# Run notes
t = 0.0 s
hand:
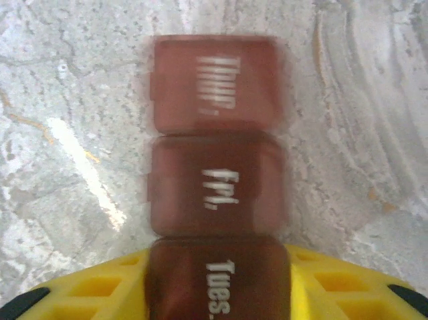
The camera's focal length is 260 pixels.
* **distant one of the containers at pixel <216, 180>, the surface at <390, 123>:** surface at <390, 123>
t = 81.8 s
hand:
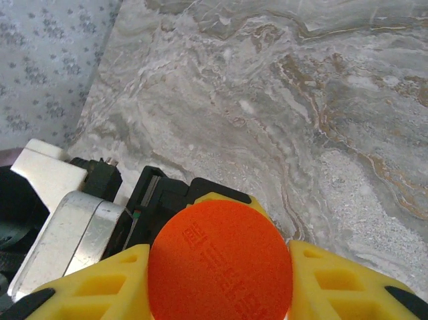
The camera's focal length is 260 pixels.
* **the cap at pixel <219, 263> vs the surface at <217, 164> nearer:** cap at pixel <219, 263>
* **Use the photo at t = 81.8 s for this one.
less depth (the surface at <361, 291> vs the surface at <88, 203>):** surface at <361, 291>
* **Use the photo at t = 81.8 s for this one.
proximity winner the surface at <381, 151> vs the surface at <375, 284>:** surface at <375, 284>
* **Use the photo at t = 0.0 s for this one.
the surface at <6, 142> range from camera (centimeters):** 9.4
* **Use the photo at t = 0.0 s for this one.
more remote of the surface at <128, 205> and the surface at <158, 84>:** surface at <128, 205>
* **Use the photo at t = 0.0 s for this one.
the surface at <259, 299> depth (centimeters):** 7.1
